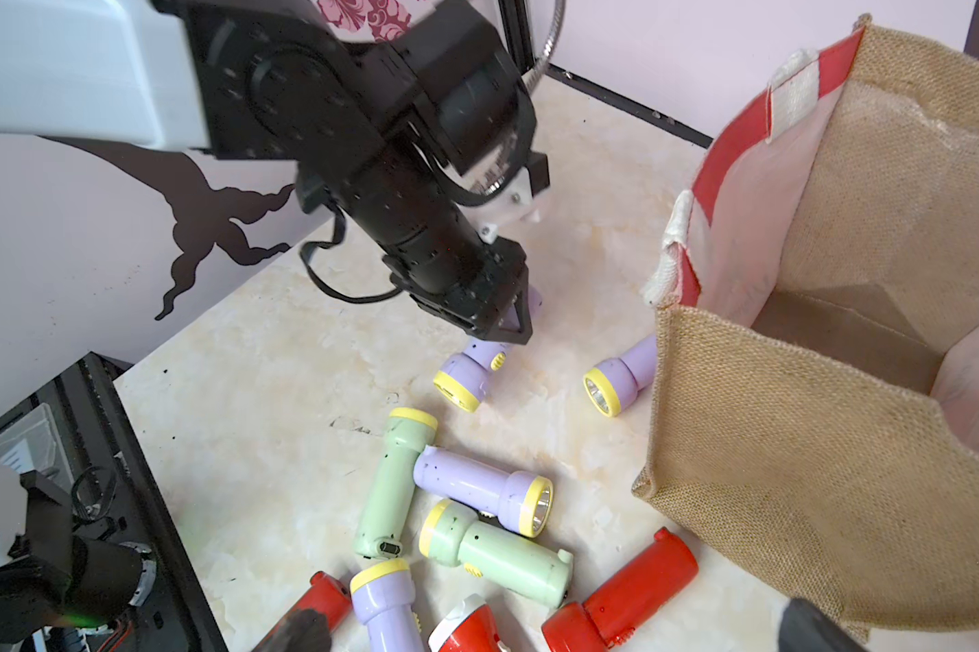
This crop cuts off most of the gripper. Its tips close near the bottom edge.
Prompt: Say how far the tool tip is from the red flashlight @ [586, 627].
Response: 25.6 cm

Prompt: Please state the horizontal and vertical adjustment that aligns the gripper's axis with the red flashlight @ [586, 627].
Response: 2.1 cm to the right / 20.6 cm down

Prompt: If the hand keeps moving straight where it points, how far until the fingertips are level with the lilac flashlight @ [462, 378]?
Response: 30.5 cm

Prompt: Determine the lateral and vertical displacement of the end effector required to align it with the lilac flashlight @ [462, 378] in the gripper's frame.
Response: 8.4 cm to the left / 10.3 cm down

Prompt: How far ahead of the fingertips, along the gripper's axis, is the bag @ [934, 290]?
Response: 29.1 cm

